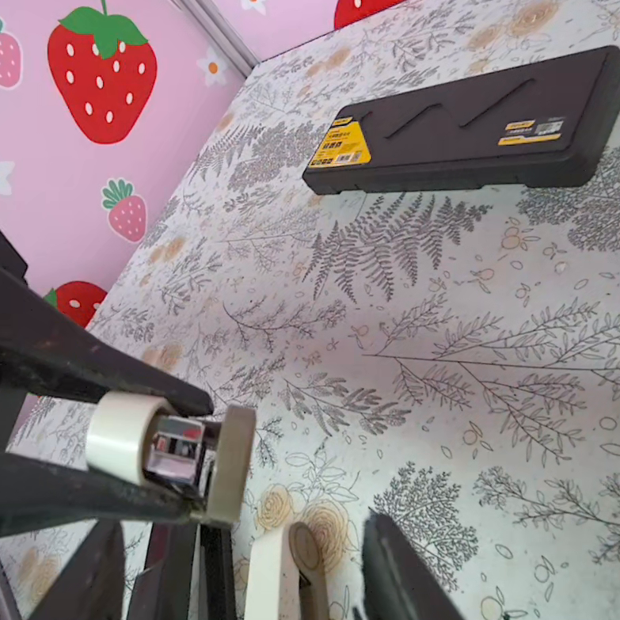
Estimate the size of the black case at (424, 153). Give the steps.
Actual size ≈ 24.5 cm
Edges: (305, 181), (619, 109)
Size in pixels = √((619 − 305)² + (181 − 109)²) = 322 px
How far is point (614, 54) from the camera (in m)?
0.326
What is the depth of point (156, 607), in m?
0.279
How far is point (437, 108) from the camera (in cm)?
42.1
